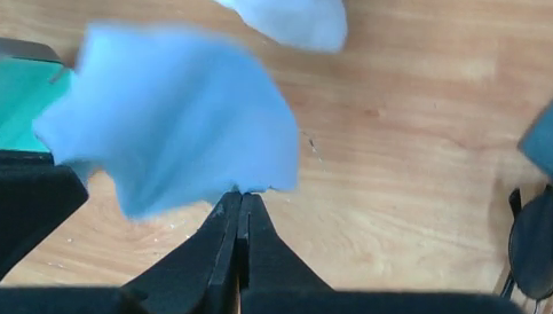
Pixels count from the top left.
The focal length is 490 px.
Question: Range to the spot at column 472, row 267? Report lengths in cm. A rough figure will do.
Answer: 30

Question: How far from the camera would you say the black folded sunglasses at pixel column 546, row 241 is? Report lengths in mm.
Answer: 264

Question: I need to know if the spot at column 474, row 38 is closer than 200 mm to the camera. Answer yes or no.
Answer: no

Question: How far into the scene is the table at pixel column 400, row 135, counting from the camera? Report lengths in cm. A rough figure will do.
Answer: 30

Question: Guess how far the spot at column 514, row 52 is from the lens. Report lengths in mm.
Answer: 284

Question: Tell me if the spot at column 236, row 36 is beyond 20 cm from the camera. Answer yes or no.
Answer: yes

